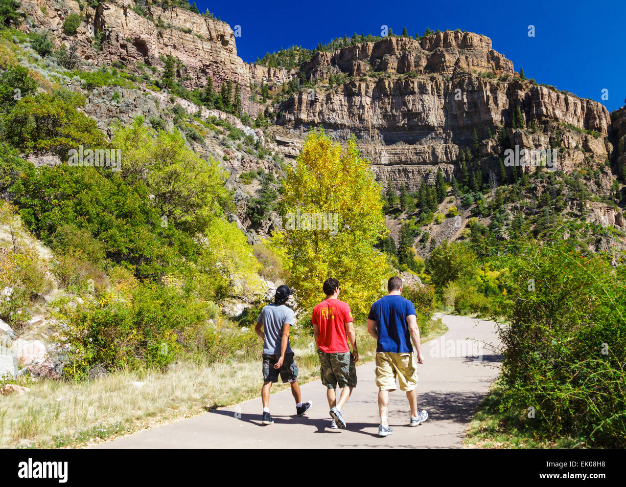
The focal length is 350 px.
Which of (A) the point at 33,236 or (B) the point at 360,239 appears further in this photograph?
(A) the point at 33,236

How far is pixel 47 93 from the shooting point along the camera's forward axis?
98.1ft

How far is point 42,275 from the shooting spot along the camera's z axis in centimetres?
1355

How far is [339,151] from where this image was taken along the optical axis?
1459cm

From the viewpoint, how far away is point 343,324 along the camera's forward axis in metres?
5.18

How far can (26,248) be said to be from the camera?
14510mm

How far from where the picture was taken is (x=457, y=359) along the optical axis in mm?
11401

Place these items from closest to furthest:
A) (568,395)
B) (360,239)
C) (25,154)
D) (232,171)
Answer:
(568,395)
(360,239)
(25,154)
(232,171)

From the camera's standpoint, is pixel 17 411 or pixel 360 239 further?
pixel 360 239

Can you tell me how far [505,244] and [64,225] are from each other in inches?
768

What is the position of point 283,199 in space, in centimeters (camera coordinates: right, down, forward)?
(-121, -180, 1449)

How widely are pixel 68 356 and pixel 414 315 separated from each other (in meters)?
8.10

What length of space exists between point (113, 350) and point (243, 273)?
16620 millimetres

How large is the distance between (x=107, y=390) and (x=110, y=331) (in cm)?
234

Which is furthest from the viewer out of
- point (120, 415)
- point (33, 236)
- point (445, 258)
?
point (445, 258)

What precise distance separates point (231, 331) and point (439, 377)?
30.9ft

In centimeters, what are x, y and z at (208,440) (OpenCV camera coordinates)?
(-126, 239, 427)

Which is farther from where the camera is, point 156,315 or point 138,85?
point 138,85

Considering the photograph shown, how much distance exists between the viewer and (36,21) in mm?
61223

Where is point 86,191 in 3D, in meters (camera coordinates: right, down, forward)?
(-12.35, -2.85, 19.23)

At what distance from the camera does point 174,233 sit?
23.6 m

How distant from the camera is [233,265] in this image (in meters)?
25.2
